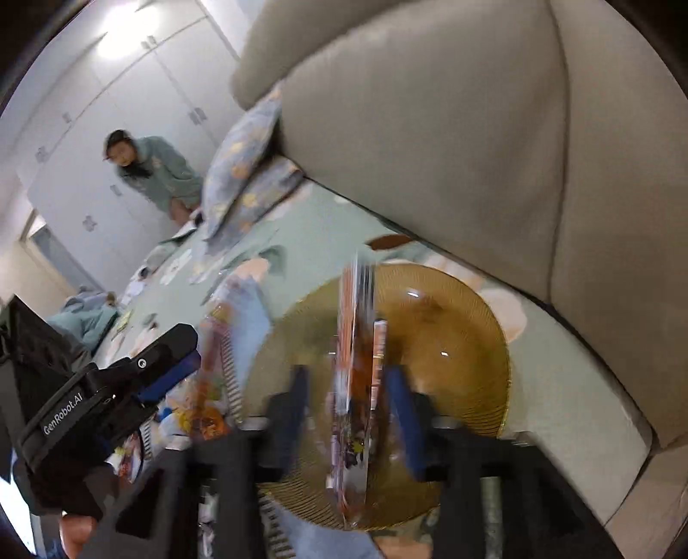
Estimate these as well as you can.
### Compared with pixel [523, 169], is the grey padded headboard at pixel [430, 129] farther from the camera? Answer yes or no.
Yes.

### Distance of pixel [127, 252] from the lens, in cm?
163.4 centimeters, roughly.

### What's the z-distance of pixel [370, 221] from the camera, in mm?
It's about 481 millimeters away.

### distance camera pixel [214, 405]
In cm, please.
The camera is 36.2 centimeters from pixel [214, 405].

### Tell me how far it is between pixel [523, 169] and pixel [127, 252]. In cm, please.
approx 249.6 centimeters

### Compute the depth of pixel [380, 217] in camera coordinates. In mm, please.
476 millimeters or so.

